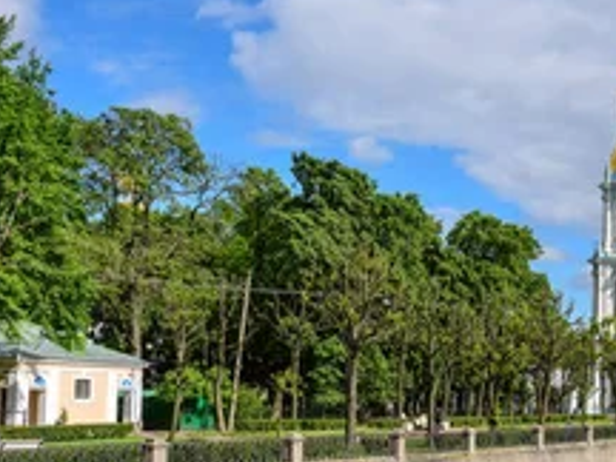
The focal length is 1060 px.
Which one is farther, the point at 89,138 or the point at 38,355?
the point at 89,138

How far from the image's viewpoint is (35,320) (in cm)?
5359

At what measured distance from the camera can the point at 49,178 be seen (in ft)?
169

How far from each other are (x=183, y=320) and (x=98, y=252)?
6.99 m

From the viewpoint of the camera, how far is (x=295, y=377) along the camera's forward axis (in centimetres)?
6530

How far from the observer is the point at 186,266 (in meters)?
68.9

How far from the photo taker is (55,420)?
2398 inches

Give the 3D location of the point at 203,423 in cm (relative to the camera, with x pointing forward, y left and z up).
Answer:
(7583, 722, -1367)

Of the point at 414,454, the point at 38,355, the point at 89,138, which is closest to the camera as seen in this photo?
the point at 414,454

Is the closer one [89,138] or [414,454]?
[414,454]

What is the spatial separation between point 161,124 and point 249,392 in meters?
19.8

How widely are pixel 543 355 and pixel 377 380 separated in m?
11.7

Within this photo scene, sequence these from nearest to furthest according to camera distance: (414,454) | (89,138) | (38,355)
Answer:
(414,454), (38,355), (89,138)

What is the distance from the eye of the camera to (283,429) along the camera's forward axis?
5739 centimetres

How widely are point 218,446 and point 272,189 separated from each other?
45094 mm

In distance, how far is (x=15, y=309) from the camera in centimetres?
5058

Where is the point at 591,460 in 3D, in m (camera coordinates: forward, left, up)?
(61.35, -17.08, -13.84)

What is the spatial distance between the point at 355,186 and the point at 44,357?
2585 centimetres

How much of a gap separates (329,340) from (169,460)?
110ft

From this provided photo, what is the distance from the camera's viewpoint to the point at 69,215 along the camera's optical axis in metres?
62.3

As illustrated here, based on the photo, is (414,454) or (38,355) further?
(38,355)

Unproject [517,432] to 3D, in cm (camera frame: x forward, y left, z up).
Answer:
(5463, -1108, -1066)

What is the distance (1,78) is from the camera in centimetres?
4847
